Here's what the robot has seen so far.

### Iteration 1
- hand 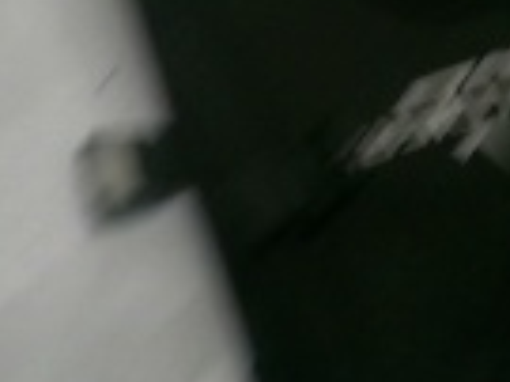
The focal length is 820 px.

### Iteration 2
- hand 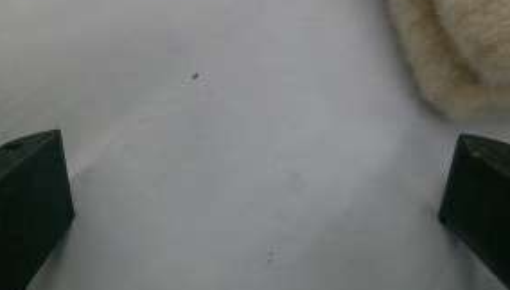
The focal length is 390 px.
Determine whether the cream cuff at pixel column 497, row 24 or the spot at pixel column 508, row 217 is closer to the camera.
The spot at pixel column 508, row 217.

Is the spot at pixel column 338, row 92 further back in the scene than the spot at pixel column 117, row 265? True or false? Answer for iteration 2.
True.

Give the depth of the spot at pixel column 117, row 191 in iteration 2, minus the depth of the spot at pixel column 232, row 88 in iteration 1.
-0.048 m.

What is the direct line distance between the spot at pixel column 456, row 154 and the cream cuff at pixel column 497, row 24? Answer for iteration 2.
0.032 m.

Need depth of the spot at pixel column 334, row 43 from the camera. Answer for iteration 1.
0.149 m.

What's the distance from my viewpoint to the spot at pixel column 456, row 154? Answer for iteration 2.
0.083 m.

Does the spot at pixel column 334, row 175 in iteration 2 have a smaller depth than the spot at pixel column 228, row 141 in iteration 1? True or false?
True.

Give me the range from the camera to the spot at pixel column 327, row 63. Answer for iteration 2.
0.118 m.

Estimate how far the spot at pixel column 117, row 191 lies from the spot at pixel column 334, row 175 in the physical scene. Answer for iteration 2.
0.056 m.

